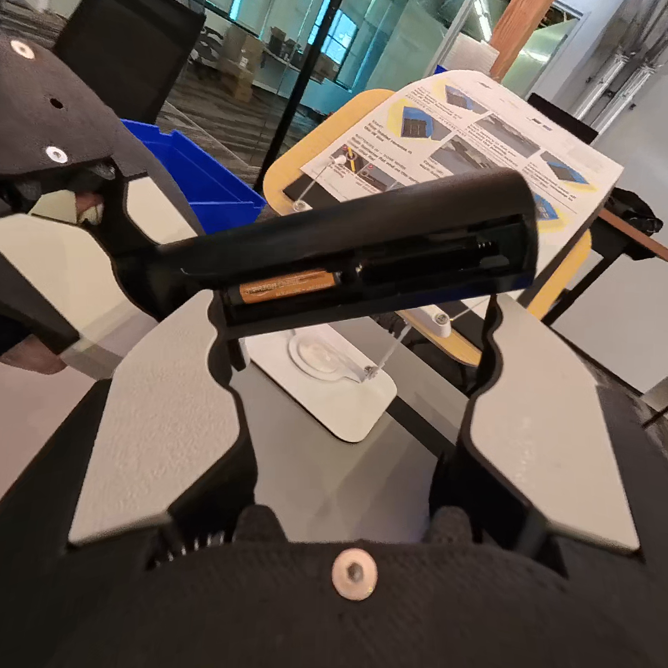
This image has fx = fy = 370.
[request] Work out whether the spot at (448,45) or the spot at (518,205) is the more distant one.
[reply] the spot at (448,45)
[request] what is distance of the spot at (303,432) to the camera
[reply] 41.0 cm
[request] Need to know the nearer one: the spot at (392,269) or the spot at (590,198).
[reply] the spot at (392,269)
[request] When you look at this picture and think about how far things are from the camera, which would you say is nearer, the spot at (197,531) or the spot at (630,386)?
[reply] the spot at (197,531)
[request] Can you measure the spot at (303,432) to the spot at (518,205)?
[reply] 34.7 cm
